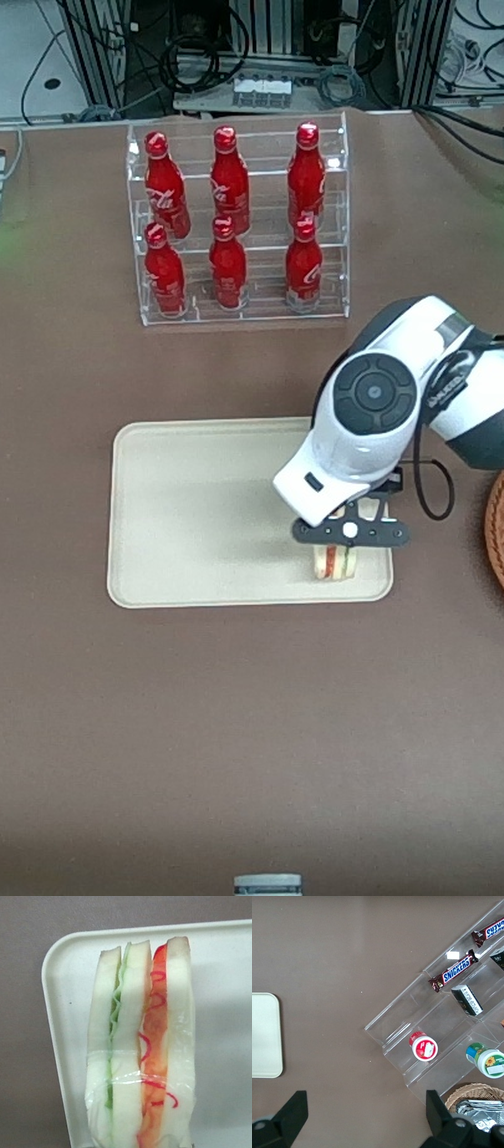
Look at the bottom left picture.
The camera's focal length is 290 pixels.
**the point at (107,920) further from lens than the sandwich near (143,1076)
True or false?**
true

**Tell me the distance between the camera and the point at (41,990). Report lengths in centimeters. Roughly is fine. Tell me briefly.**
Estimated at 25 centimetres.

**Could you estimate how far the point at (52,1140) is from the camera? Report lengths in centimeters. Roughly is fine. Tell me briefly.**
Somewhere near 27 centimetres.

